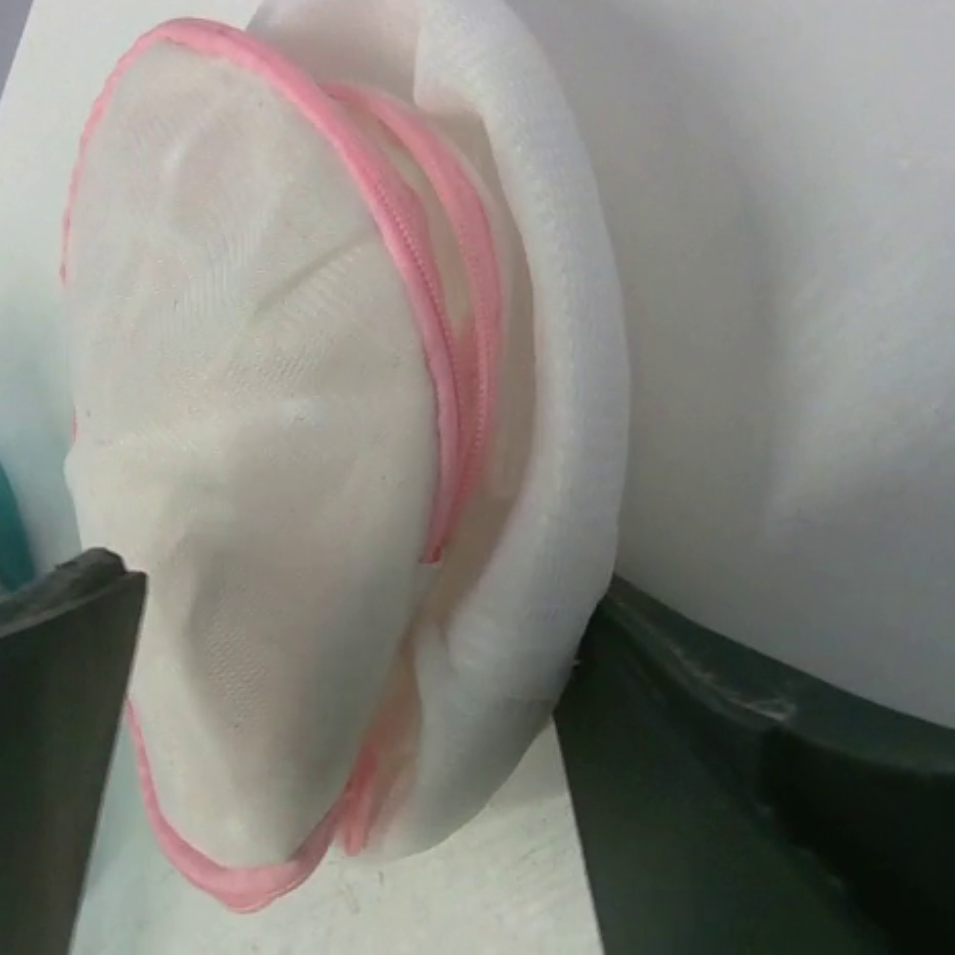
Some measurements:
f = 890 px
Would panning the wrist camera slightly left bring the laundry bag at (x=269, y=484) nearer the image centre?
Answer:
yes
Which image half, right or left, should the arm drop a lid in so it is on the other side from the part of the laundry bag at (x=269, y=484)?
Answer:
right
